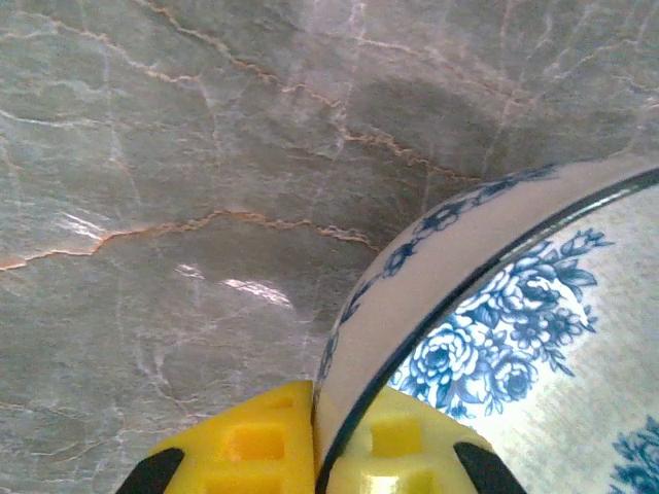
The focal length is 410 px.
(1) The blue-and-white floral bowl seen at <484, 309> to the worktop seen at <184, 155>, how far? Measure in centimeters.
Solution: 9.5
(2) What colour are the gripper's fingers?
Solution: The gripper's fingers are yellow.
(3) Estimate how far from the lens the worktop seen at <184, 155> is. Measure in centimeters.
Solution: 9.5
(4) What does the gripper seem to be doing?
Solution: It seems to be gripping the bowl by its rim, either to pick it up or to put it down.
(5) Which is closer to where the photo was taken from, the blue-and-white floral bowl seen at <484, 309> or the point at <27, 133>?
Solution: point at <27, 133>
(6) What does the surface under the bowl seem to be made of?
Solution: Veined stone, such as marble, or a lookalike
